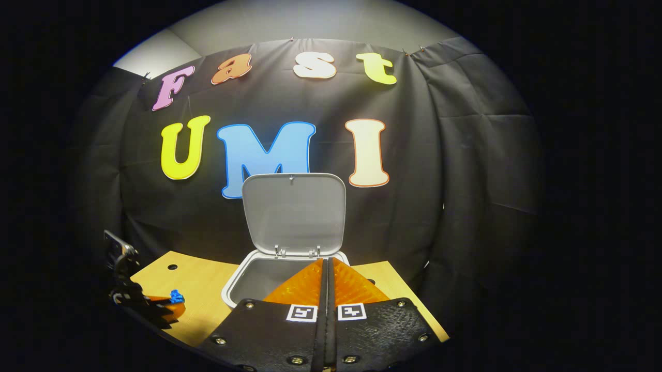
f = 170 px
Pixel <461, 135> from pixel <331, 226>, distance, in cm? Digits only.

72.6

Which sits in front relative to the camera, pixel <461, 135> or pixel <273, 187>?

pixel <273, 187>

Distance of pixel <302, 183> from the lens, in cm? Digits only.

29.0

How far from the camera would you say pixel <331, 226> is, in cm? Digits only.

32.5

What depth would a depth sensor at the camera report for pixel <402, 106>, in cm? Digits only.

61.9

